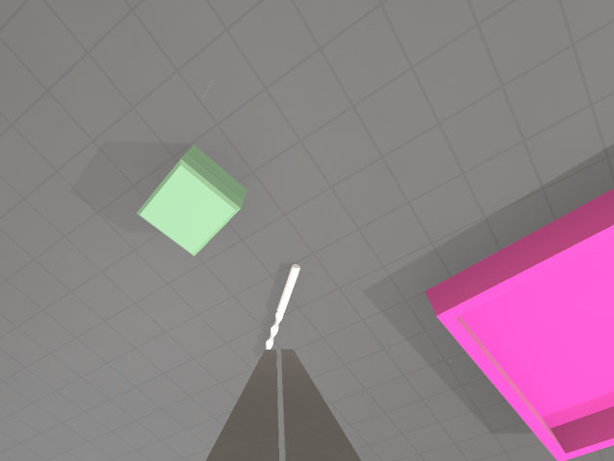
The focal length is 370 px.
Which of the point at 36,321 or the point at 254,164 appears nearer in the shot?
the point at 254,164

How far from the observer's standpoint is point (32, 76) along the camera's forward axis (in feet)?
0.444

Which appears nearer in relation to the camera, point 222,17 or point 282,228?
point 222,17

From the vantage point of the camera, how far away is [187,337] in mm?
201

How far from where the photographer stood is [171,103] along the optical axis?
14.1cm

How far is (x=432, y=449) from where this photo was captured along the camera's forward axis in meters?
0.247

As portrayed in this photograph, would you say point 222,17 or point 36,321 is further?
point 36,321

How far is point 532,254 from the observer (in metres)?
0.162

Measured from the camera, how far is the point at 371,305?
190 millimetres

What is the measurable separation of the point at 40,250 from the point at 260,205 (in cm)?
11.3

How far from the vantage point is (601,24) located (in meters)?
0.132

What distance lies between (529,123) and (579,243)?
0.050 meters

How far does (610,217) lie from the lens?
0.152 meters

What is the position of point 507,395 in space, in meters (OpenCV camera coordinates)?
(0.099, 0.082, 0.195)

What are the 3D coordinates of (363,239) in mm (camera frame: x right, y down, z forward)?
(25, 4, 172)

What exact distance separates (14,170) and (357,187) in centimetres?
15.0

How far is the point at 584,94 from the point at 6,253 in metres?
0.259
